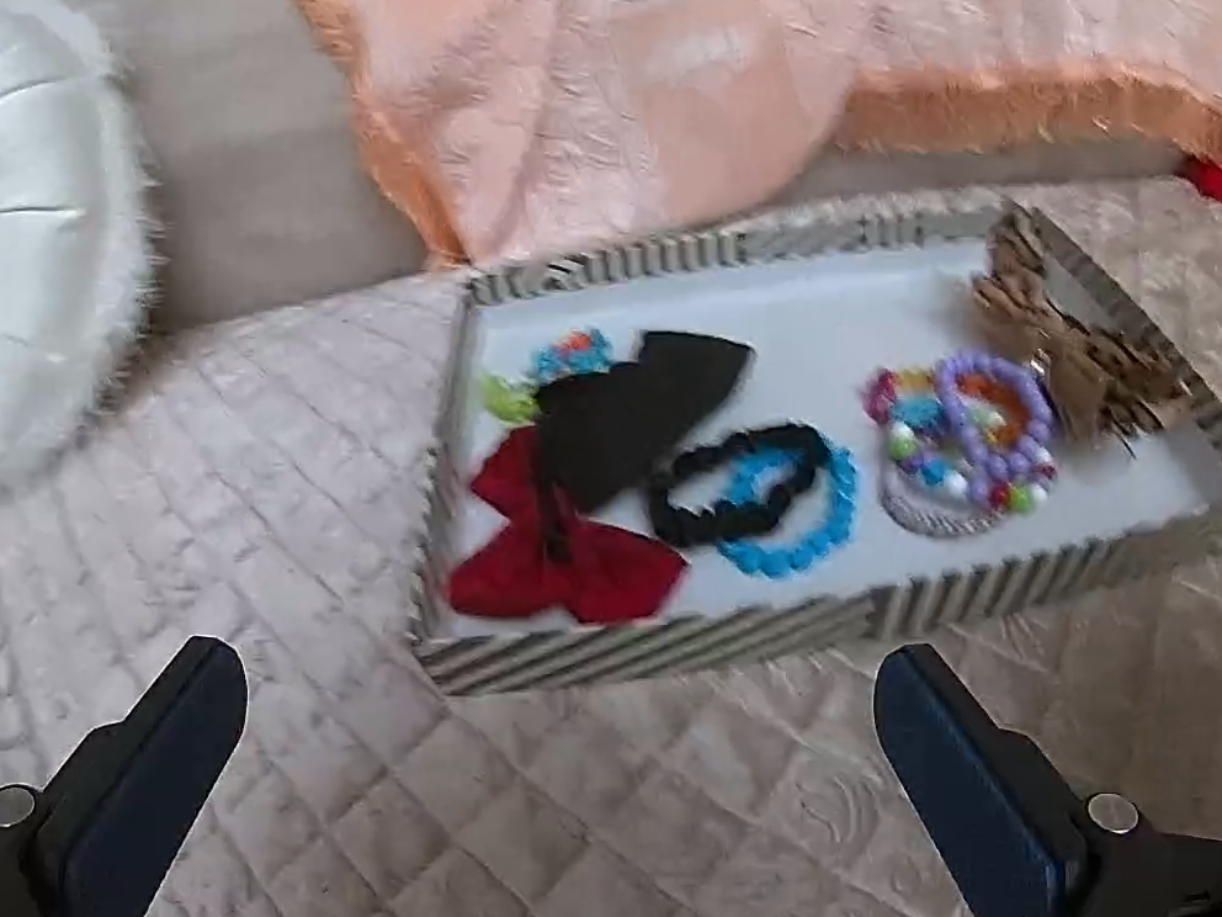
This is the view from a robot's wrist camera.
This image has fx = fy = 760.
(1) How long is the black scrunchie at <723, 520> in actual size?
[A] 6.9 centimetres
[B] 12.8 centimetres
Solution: A
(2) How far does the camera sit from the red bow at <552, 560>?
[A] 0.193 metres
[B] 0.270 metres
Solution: B
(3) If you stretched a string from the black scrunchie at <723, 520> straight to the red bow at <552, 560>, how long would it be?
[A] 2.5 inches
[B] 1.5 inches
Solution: A
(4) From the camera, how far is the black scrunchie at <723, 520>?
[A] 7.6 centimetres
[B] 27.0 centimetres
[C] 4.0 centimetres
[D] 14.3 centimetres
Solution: B
